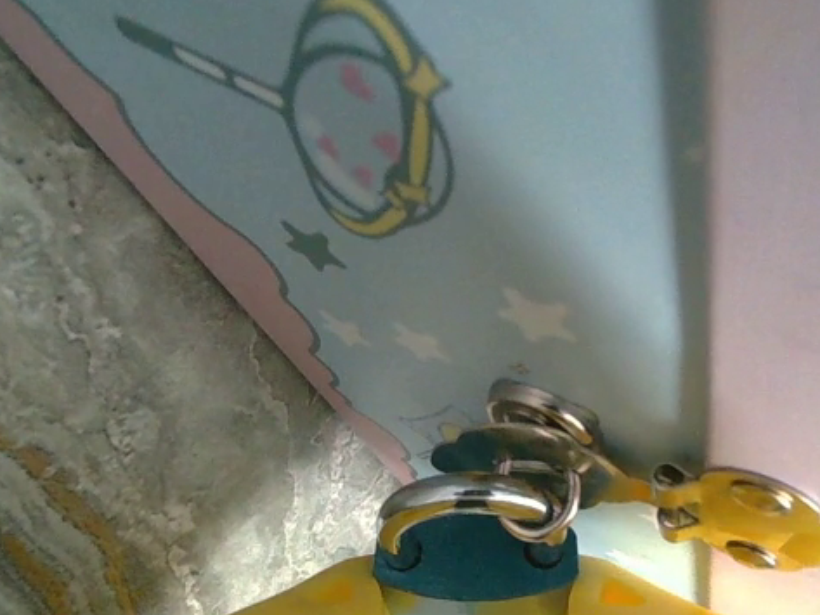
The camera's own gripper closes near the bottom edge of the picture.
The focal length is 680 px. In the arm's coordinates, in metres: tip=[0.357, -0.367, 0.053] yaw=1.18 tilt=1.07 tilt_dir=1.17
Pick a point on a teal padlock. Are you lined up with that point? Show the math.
Teal padlock: pixel (474, 558)
Going straight down, the gripper lands at: (284, 521)
Offset right in the image: about -0.003 m
Offset up in the image: about 0.013 m, ignoring height (the point only appears below the landing spot because of the viewpoint)
Image right, in the arm's axes = (cos(yaw), sin(yaw)) = (cos(1.18), sin(1.18)) = (0.381, 0.925)
Image up, in the arm's axes = (-sin(yaw), cos(yaw)) = (-0.925, 0.381)
Move = offset right * image right + offset up * image up = -0.003 * (0.381, 0.925) + 0.013 * (-0.925, 0.381) = (-0.013, 0.002) m
Target = tip + move = (0.357, -0.367) + (-0.013, 0.002) = (0.344, -0.365) m
Length of the move = sqrt((-0.013)^2 + 0.002^2) = 0.013 m
Lined up (within 0.02 m)? 0.013 < 0.02, so yes
